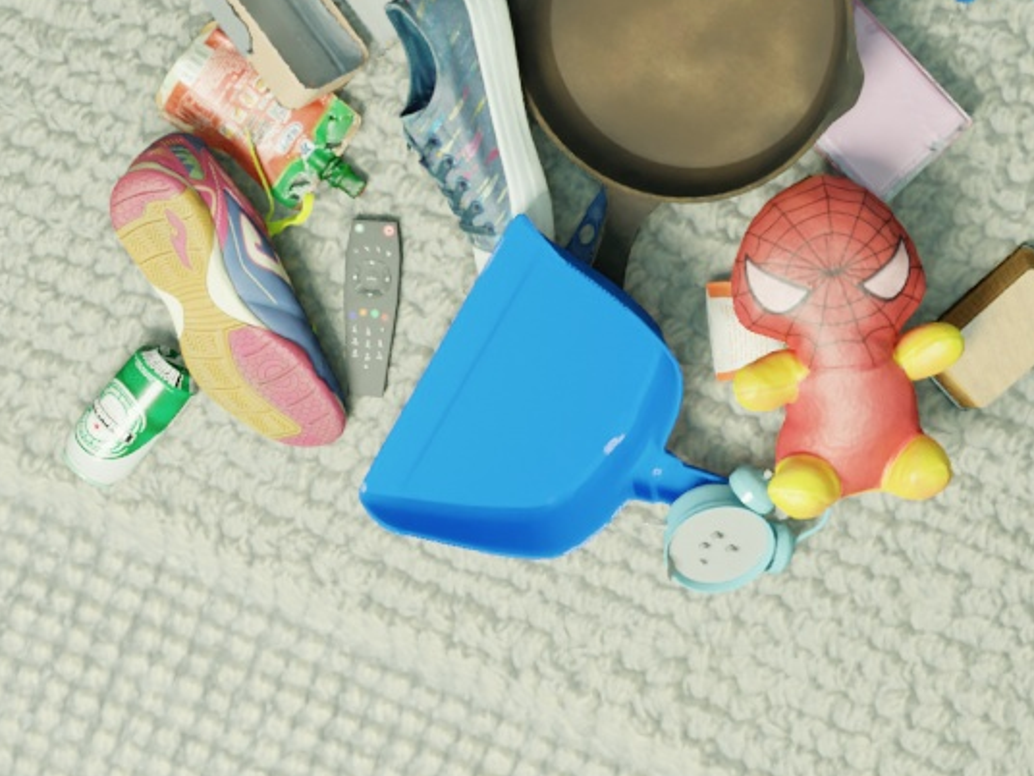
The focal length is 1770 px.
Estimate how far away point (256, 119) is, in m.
1.20
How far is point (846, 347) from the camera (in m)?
1.09
